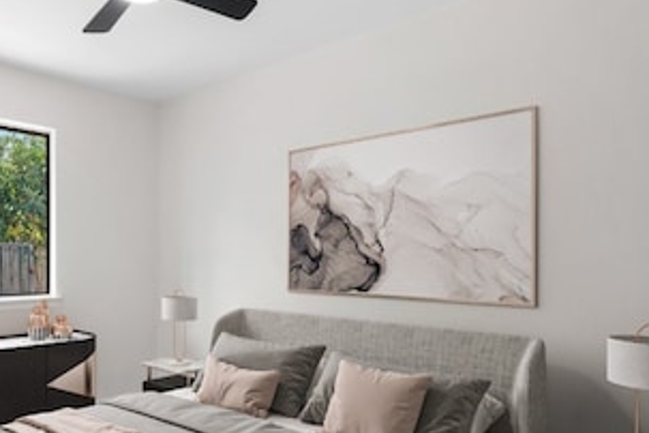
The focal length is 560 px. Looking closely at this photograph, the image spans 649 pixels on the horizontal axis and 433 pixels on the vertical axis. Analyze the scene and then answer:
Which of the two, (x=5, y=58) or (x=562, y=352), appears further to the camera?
(x=5, y=58)

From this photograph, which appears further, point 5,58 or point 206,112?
point 206,112

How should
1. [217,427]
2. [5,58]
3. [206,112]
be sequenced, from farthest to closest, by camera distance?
[206,112] → [5,58] → [217,427]

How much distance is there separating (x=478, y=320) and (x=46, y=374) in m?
2.86

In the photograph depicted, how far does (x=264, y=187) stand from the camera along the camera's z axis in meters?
4.35

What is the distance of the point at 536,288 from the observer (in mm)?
3277

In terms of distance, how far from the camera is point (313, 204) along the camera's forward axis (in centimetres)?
404

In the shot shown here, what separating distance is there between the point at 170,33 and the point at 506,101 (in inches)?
80.2

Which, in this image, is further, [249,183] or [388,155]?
[249,183]

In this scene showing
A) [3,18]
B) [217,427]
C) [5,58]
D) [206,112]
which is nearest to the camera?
[217,427]

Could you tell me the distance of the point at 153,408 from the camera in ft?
9.26

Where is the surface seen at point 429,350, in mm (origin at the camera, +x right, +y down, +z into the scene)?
(542, 759, 3332)

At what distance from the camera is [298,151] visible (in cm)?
415

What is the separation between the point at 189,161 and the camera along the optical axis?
16.1ft

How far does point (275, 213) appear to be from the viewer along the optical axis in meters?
4.28

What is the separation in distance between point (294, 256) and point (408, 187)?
0.95m

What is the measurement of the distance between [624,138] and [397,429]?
175 centimetres

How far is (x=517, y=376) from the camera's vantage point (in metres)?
2.96

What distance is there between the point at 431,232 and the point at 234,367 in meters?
1.41

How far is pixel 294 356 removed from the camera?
3.34m

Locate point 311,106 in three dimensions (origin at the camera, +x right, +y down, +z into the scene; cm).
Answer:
(-13, -76, 414)

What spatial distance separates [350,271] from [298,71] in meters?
1.49

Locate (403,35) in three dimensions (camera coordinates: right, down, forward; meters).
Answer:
(0.42, -1.09, 3.76)
